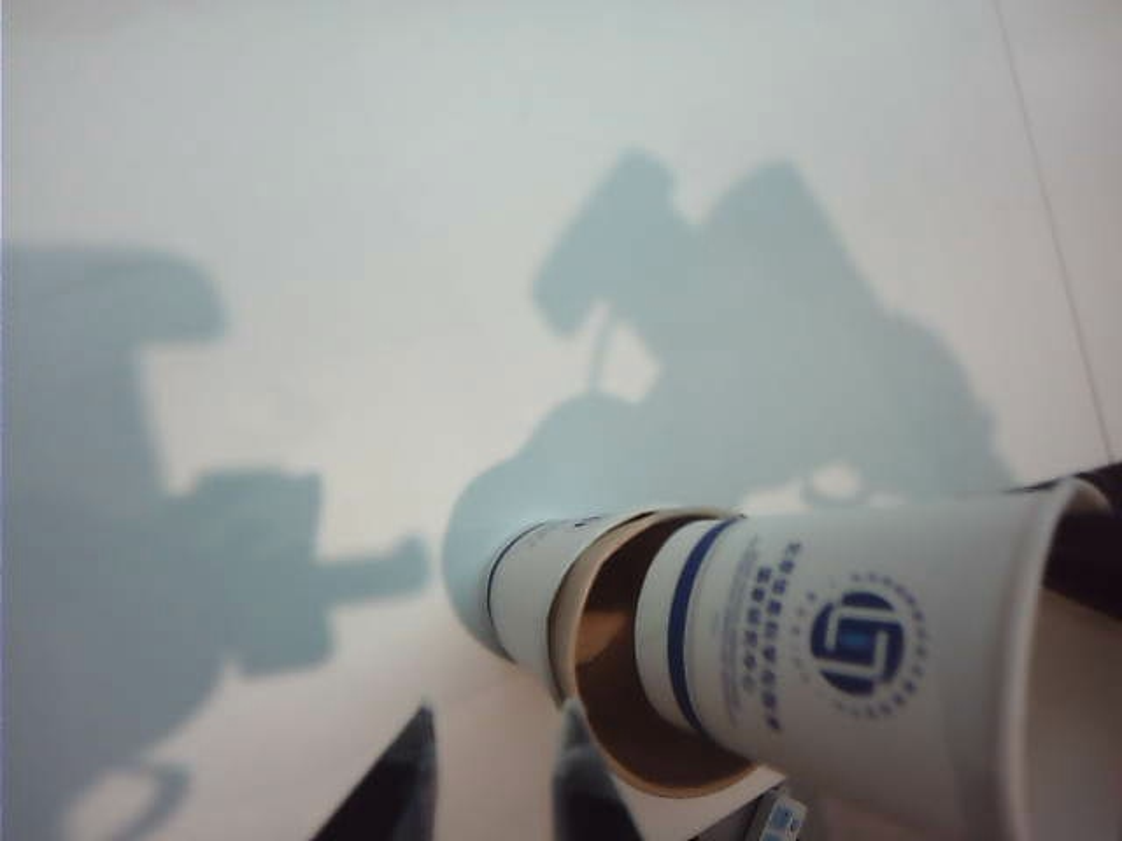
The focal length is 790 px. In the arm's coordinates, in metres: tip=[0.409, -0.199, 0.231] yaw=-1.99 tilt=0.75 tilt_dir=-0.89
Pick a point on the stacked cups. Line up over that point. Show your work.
Stacked cups: pixel (561, 598)
Going straight down, the gripper lands at: (325, 605)
Gap right in the image ≈ 0.051 m
Gap up in the image ≈ 0.008 m
Image right, in the arm's axes = (cos(yaw), sin(yaw)) = (cos(-1.99), sin(-1.99)) = (-0.407, -0.913)
Image up, in the arm's axes = (-sin(yaw), cos(yaw)) = (0.913, -0.407)
Move = gap right × image right + gap up × image up = 0.051 × (-0.407, -0.913) + 0.008 × (0.913, -0.407) = (-0.013, -0.050) m
New position = tip + move = (0.409, -0.199) + (-0.013, -0.050) = (0.396, -0.249) m
Length of the move = √((-0.013)² + (-0.050)²) = 0.052 m
Lined up already (within 0.02 m)? 0.052 ≥ 0.02, so no
